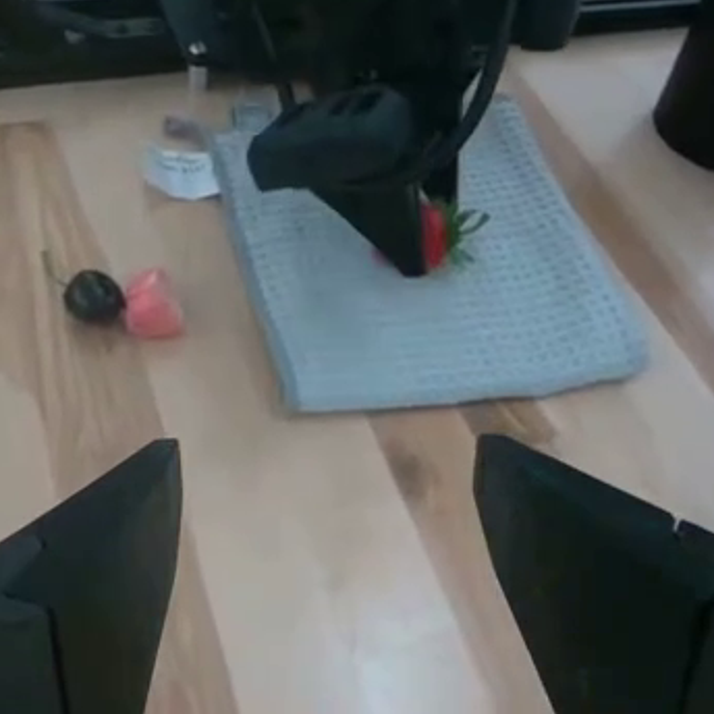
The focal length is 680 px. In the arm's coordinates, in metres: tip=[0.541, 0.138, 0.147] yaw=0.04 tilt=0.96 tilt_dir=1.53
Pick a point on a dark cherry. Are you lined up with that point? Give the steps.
Dark cherry: at (94, 299)
Spot straight below the gripper: (240, 646)
Gap right in the image: about -0.069 m
Gap up in the image: about 0.136 m
Image right, in the arm's axes = (cos(yaw), sin(yaw)) = (cos(0.04), sin(0.04)) = (0.999, 0.040)
Image up, in the arm's axes = (-sin(yaw), cos(yaw)) = (-0.040, 0.999)
Move = gap right * image right + gap up * image up = -0.069 * (0.999, 0.040) + 0.136 * (-0.040, 0.999) = (-0.074, 0.133) m
Target = tip + move = (0.541, 0.138) + (-0.074, 0.133) = (0.467, 0.271) m
Distance to move = sqrt((-0.074)^2 + 0.133^2) = 0.152 m
Lined up (within 0.02 m)? 0.152 >= 0.02, so no
